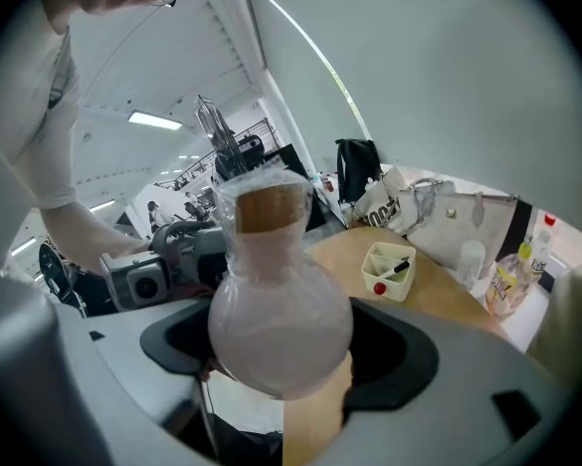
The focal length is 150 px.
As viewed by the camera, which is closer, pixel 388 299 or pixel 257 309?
pixel 257 309

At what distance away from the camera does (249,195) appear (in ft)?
0.220

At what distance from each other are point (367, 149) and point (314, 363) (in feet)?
3.573

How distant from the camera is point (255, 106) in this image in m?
3.318

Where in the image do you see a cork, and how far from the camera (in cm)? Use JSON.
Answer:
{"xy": [272, 209], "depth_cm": 6.9}

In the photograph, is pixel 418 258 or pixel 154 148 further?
pixel 154 148

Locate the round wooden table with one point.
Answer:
(437, 283)

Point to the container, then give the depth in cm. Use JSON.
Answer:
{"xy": [281, 319], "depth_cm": 7.1}

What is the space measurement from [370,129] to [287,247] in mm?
1060

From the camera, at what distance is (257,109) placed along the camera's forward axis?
10.973 ft

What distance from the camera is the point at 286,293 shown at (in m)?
0.075

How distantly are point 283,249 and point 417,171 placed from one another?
814 mm

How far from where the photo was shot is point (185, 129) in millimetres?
2937

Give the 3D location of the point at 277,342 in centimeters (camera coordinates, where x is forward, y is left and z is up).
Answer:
(6.9, 0.7, -5.7)

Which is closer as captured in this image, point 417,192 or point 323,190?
point 417,192

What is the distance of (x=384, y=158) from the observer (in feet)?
2.642

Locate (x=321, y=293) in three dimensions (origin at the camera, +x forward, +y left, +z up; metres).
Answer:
(0.083, -0.018, -0.035)

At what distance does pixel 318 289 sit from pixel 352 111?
1176mm

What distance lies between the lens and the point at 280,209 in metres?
0.069

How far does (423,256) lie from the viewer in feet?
1.395
